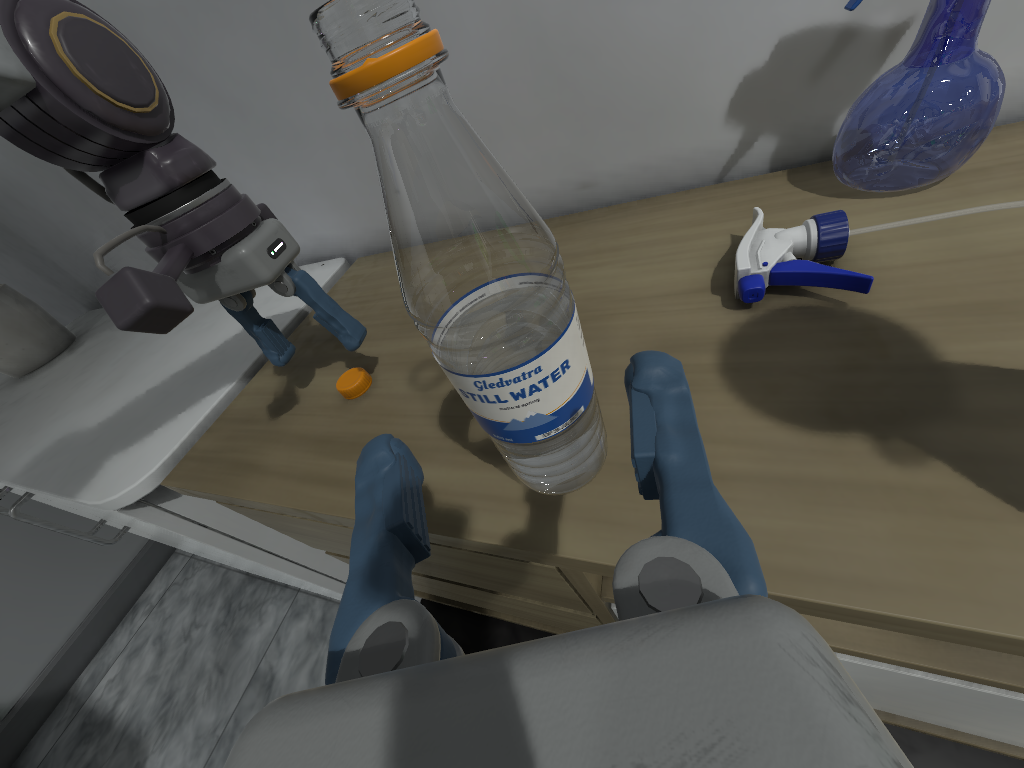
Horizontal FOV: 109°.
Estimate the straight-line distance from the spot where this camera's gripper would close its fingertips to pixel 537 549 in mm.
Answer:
111

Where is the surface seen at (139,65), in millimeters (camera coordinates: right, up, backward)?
(-192, 164, -188)

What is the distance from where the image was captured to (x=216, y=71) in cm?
42.9

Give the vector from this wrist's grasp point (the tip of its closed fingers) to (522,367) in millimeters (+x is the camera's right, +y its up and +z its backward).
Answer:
(3, 18, -13)

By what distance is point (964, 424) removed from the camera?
0.174 meters

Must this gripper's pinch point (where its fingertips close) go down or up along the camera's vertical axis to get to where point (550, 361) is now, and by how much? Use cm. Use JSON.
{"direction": "up", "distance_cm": 2.0}

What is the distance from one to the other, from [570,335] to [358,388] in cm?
25.7

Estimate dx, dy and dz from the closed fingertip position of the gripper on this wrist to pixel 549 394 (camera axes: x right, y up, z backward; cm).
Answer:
(1.4, 0.8, -2.8)

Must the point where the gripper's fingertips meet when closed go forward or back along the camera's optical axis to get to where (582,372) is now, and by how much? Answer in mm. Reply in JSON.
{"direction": "forward", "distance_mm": 38}

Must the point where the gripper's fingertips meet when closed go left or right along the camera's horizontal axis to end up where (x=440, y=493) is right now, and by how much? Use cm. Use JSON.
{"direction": "left", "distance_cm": 4.9}

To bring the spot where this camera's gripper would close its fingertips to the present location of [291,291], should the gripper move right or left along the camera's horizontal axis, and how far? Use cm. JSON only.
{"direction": "left", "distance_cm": 16.0}

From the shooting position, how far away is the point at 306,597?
3.673 ft

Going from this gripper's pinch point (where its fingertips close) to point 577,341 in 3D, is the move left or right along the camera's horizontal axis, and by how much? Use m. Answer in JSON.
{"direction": "right", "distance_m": 0.026}

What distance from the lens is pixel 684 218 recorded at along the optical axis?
0.362m

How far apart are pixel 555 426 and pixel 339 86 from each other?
134 millimetres

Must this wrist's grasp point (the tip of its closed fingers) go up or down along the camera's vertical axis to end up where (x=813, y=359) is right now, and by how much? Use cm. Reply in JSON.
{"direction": "up", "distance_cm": 2.7}

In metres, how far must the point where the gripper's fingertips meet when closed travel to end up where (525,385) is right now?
0.023

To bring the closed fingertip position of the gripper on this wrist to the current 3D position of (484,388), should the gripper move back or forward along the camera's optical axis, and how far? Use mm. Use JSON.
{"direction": "forward", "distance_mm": 22}

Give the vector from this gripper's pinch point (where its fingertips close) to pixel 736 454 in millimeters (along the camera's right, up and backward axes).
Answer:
(121, -27, -76)
